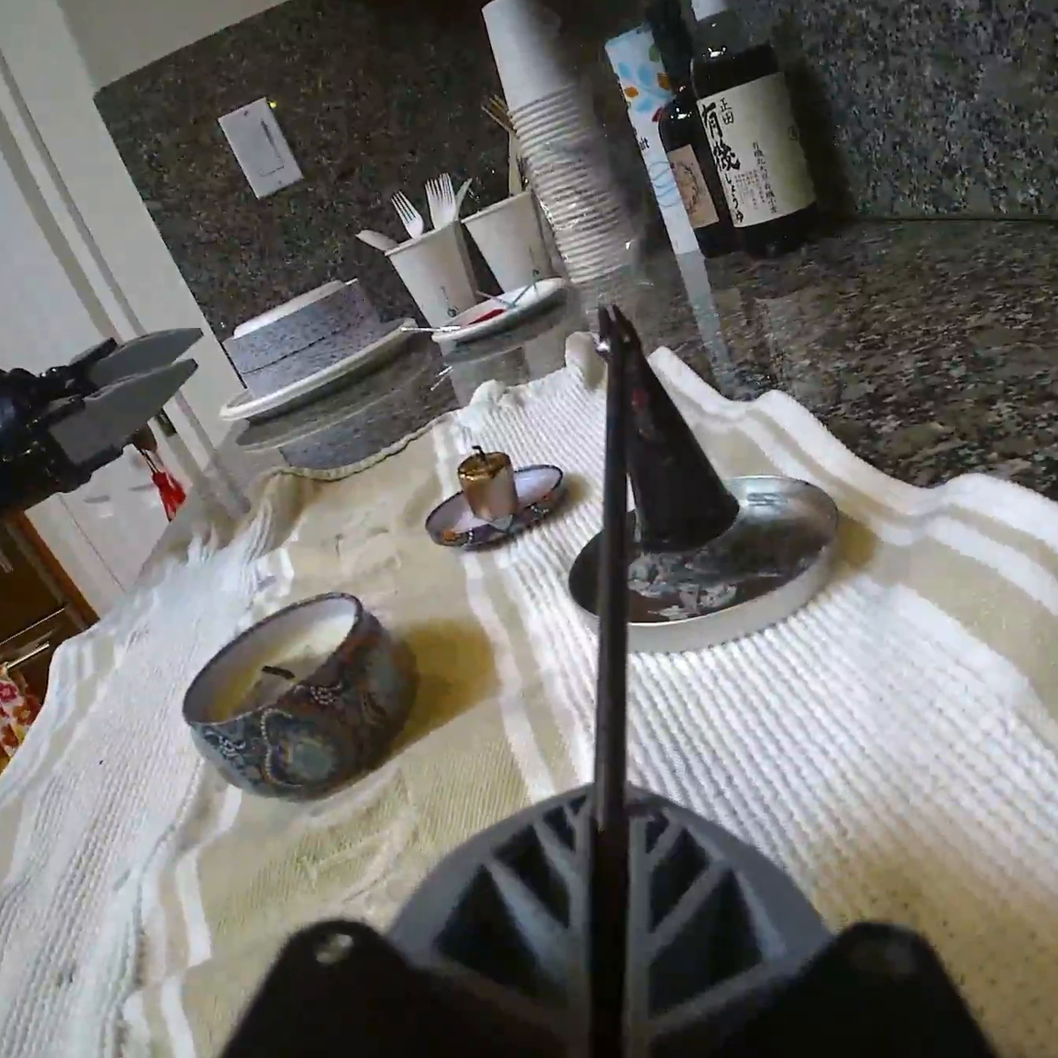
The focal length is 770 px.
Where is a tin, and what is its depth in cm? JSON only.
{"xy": [303, 693], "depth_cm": 19.5}
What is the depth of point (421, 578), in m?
0.299
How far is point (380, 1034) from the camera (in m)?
0.065
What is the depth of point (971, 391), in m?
0.279
